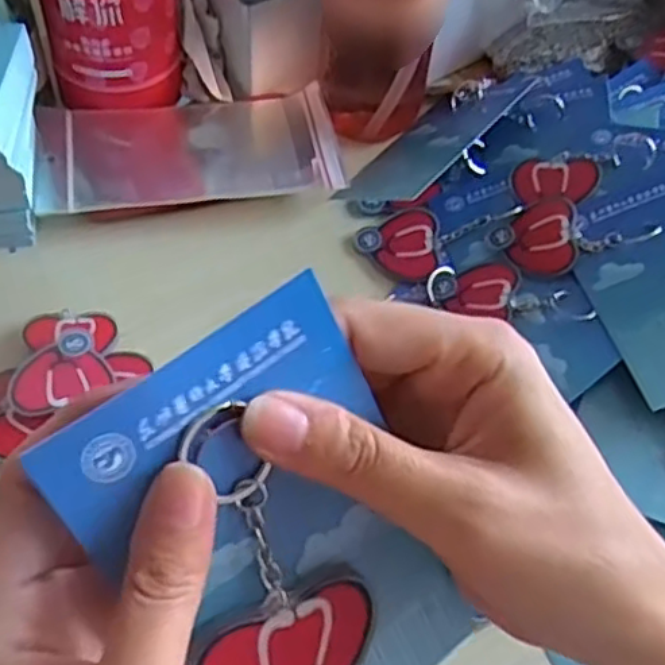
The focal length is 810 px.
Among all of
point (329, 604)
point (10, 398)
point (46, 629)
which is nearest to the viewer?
point (46, 629)

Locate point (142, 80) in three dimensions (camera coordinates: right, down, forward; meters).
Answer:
(-0.128, -0.170, 0.535)

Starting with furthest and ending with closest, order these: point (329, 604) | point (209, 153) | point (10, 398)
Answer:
point (209, 153) → point (10, 398) → point (329, 604)

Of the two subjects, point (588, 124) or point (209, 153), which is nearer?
point (588, 124)

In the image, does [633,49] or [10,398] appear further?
[633,49]

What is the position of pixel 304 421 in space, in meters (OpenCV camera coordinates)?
(-0.007, 0.021, 0.191)

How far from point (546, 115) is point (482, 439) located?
1.274ft

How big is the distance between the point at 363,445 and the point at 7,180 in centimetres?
33.4

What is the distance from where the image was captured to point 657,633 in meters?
0.208

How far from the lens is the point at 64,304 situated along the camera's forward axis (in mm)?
465

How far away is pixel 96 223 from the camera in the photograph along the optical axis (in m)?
0.500

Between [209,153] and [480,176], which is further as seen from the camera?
[209,153]

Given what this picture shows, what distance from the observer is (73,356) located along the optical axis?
0.430 metres

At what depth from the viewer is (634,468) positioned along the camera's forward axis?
41.6cm

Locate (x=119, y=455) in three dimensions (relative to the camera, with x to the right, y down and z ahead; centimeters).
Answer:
(-4.8, 2.8, 18.1)

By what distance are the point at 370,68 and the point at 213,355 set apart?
0.407 metres

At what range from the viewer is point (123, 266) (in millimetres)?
483

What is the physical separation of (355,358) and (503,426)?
1.61 inches

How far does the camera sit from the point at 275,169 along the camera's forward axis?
2.151ft

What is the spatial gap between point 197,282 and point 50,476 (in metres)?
0.317

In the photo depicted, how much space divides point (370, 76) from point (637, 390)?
273mm

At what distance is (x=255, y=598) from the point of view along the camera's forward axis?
0.204m

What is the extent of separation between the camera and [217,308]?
0.480 m
